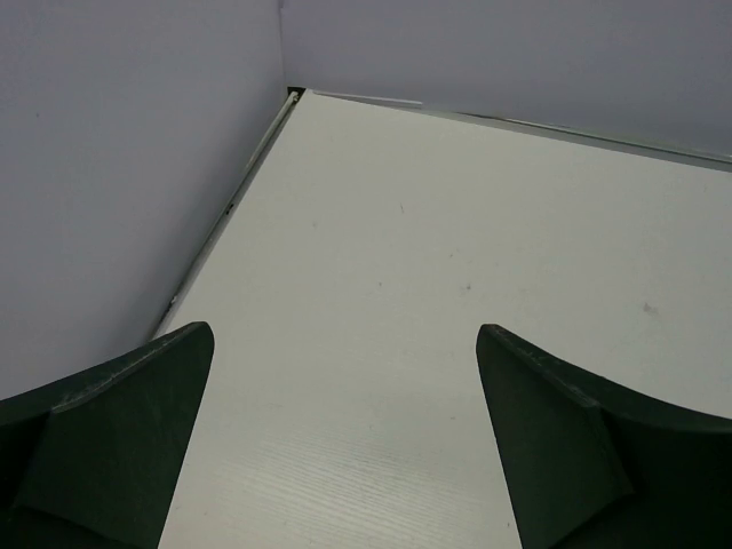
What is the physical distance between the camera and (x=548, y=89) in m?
0.618

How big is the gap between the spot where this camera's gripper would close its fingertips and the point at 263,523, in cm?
27.6

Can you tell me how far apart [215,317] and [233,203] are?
17.7cm

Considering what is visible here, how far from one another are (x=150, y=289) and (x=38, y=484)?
17.28 inches

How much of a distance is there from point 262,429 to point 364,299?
0.162 meters

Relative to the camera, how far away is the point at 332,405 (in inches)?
15.89

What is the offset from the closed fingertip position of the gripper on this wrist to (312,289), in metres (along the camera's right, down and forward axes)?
(-0.045, -0.009, 0.324)

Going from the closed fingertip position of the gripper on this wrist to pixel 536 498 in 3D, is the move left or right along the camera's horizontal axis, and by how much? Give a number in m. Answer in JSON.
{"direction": "right", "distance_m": 0.045}

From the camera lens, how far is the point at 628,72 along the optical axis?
571 millimetres

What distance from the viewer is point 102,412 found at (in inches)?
3.42

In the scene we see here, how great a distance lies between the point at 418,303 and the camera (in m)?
0.462

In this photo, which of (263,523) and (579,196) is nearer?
(263,523)

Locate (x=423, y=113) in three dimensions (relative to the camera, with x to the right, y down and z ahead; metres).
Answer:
(0.095, -0.254, 0.673)

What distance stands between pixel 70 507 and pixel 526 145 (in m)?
0.637

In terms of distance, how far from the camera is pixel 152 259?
1.526 feet

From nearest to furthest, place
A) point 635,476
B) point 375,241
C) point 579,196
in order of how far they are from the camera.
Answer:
point 635,476 < point 375,241 < point 579,196

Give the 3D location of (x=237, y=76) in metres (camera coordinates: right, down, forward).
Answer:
(-0.156, -0.260, 0.559)

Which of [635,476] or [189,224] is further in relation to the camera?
[189,224]

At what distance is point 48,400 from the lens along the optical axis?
8.2cm

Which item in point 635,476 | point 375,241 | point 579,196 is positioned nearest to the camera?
point 635,476

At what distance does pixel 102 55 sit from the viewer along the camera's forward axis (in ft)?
1.134

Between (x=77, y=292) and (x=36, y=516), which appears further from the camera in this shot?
(x=77, y=292)

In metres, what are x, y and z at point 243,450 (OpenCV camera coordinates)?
(-0.101, 0.144, 0.383)

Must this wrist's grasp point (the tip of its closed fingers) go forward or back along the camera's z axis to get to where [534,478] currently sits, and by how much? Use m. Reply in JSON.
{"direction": "back", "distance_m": 0.048}

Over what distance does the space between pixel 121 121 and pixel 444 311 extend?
0.345 metres

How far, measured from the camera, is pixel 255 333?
17.53 inches

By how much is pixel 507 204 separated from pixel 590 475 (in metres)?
0.503
